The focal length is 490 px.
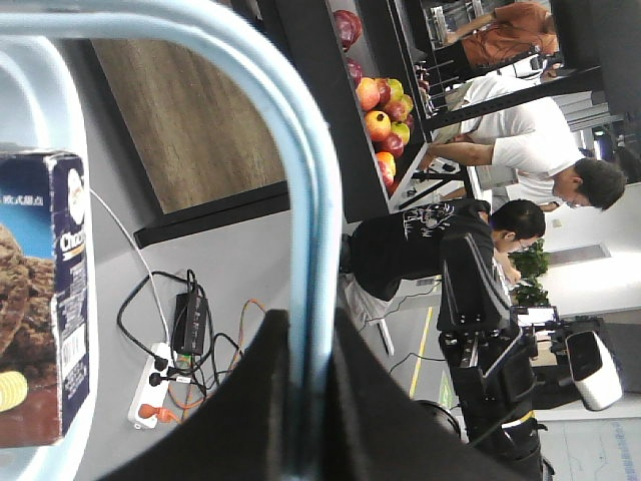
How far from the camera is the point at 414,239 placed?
2.233 metres

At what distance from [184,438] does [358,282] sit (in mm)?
2415

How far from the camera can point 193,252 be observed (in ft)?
5.371

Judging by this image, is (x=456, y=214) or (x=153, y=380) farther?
(x=456, y=214)

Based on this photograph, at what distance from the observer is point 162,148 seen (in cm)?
131.6

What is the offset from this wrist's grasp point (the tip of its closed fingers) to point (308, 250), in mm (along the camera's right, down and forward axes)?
(0, -24, -26)

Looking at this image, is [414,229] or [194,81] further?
[414,229]

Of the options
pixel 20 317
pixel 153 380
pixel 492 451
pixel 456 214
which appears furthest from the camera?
pixel 456 214

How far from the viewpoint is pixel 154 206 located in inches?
55.82

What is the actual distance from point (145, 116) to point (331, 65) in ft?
1.792

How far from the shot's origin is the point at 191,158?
4.267ft

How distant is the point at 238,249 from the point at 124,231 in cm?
56.9

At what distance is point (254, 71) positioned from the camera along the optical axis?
0.286ft

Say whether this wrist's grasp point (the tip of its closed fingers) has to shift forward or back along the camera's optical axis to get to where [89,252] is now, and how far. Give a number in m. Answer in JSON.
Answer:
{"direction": "forward", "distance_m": 0.114}

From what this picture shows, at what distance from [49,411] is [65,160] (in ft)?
0.331

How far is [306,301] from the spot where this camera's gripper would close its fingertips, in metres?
0.025

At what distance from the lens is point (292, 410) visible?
0.095m

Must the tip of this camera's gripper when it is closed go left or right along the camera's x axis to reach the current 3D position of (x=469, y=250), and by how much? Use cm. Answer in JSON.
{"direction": "right", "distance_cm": 12.6}

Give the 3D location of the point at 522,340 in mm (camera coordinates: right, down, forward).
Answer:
(166, 94, 384)

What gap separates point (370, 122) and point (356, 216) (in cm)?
25.3

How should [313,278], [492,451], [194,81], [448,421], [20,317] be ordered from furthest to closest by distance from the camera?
[194,81] → [448,421] → [492,451] → [20,317] → [313,278]

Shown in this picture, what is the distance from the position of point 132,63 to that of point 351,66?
0.564 m

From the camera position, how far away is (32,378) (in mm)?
197

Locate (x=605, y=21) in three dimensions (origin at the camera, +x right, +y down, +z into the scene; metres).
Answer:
(0.704, -0.466, 1.173)

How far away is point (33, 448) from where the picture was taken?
0.218 metres

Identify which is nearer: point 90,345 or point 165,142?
point 90,345

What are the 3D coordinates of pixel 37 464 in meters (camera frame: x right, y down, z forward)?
(-0.117, 0.106, 0.214)
